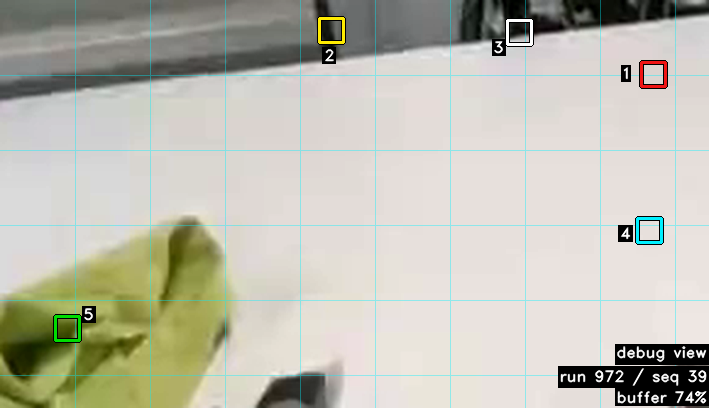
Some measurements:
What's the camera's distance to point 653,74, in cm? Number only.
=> 55.9
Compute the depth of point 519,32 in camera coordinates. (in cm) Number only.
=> 109.6
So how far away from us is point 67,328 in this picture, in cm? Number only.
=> 35.5
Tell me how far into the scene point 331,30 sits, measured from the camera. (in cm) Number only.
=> 100.9
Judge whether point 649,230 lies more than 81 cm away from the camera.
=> No
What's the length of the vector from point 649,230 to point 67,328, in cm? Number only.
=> 26.2
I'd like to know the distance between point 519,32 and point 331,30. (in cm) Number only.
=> 26.8
